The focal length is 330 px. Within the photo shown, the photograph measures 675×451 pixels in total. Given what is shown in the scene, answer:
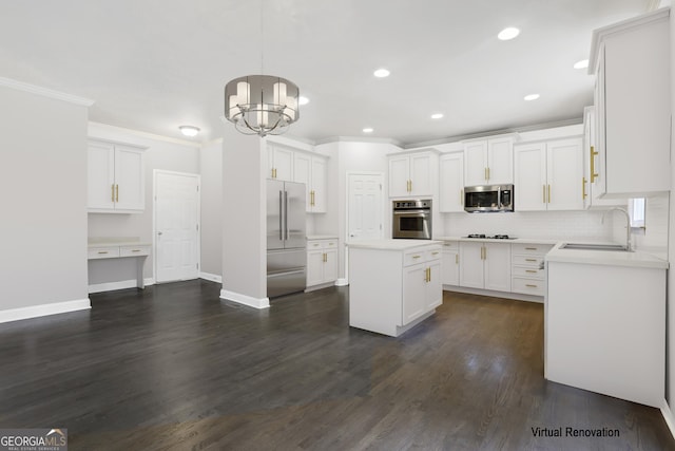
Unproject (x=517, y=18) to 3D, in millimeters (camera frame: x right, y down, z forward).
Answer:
(1422, -1635, 2617)

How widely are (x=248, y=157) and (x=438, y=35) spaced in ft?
9.48

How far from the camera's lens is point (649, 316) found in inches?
81.0

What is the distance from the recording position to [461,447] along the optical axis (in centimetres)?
169

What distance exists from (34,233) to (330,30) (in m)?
4.18

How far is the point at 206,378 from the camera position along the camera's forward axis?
2457 millimetres

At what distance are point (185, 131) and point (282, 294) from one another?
3.22 metres

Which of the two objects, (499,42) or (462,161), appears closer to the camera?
(499,42)

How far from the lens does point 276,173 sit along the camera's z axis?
17.5 feet

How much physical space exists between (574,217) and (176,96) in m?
5.87

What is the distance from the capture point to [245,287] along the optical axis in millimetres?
4727

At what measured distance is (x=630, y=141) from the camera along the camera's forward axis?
2.01 metres

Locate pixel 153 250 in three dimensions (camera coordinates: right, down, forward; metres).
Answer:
(-3.42, 0.47, 6.16)

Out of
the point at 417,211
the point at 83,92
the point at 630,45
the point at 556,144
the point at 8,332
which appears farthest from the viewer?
the point at 417,211

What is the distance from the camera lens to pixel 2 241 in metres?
3.78

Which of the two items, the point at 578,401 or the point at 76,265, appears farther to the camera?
the point at 76,265

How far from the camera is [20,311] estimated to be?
391cm

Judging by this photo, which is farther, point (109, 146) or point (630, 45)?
point (109, 146)

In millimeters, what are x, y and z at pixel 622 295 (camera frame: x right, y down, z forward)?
(1842, 450, 2137)

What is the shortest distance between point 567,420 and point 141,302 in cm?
508

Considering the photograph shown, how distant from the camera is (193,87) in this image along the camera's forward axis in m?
3.94

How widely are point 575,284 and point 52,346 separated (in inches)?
175

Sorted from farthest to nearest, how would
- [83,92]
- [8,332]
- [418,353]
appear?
[83,92]
[8,332]
[418,353]
